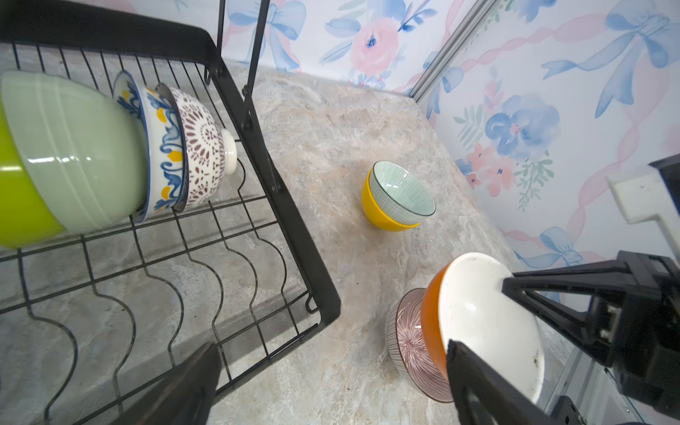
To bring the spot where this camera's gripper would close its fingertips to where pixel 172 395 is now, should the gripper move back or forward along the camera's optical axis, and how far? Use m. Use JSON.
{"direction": "back", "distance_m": 0.028}

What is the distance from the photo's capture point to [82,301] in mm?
197

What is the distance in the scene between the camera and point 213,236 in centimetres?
26.6

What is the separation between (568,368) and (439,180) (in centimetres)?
40.7

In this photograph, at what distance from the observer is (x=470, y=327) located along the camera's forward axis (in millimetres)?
231

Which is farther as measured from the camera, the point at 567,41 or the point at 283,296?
the point at 567,41

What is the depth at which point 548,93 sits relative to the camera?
0.51 m

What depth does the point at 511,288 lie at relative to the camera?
0.23 metres

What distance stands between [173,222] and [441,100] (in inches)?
28.40

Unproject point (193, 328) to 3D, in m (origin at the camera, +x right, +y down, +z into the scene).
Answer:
(-0.133, 0.098, 0.222)

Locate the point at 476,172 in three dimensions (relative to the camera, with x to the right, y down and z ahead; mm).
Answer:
(379, -110, 636)

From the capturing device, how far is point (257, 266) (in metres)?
0.27

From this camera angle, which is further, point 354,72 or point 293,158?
point 354,72

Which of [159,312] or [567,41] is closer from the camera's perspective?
[159,312]

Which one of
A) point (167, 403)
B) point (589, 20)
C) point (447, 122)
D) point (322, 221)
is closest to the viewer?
point (167, 403)

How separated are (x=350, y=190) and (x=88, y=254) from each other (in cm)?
31.9

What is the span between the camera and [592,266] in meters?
0.20

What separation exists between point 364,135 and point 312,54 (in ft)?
0.65

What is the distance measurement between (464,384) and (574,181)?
0.62m

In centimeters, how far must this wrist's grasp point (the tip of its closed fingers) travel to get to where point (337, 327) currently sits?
20.4

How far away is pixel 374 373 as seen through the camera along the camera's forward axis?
28.0 cm

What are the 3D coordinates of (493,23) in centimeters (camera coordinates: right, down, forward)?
(37.7, -42.9, 56.4)

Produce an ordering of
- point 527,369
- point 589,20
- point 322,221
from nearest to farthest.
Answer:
point 527,369
point 322,221
point 589,20

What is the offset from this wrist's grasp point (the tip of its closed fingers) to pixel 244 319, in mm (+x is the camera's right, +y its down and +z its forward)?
(-93, 49, 149)

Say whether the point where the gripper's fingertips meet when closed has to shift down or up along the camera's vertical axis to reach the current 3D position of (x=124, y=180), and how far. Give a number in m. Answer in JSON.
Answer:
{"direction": "up", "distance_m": 0.076}

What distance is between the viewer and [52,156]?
0.476 feet

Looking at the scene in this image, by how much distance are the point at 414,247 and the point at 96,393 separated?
0.40 metres
